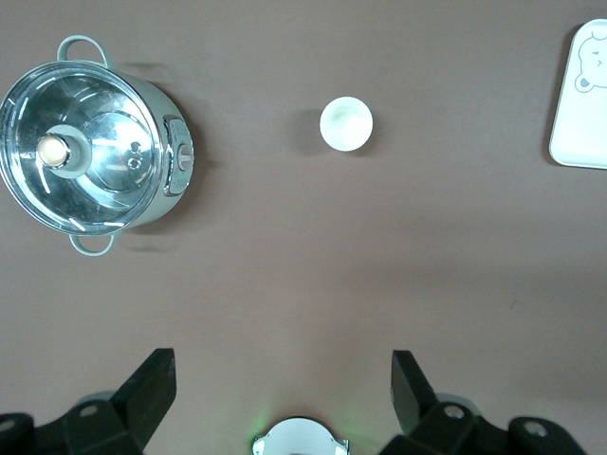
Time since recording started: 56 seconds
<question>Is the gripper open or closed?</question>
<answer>Open</answer>
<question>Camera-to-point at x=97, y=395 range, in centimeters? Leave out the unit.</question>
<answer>73.7</answer>
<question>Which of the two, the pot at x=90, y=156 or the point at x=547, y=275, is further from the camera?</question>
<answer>point at x=547, y=275</answer>
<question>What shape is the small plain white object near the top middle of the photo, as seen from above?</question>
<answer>Round</answer>
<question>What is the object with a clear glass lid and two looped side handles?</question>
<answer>It is a small electric cooking pot.</answer>
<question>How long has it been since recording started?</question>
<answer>It has been 56 seconds since recording started.</answer>
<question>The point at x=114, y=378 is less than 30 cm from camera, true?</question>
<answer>no</answer>
